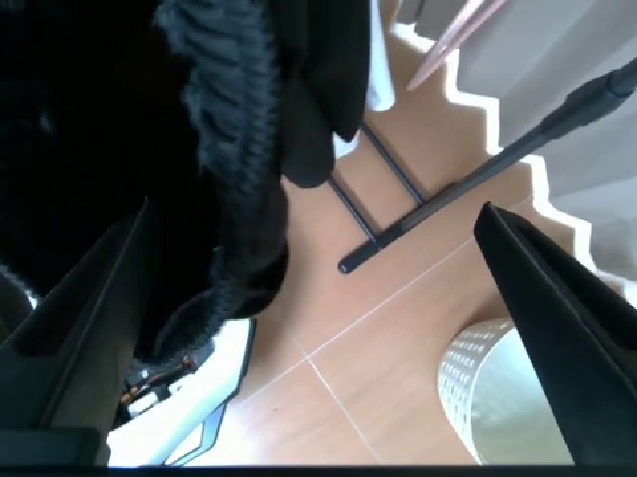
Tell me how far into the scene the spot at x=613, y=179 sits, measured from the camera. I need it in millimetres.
963 mm
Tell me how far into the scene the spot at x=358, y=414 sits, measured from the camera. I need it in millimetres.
1148 mm
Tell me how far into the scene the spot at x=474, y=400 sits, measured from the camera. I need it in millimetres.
1144 mm
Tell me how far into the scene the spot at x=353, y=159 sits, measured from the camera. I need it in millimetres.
1213 mm
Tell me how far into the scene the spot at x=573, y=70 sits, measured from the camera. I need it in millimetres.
885 mm
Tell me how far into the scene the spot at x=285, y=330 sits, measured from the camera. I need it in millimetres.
1167 mm
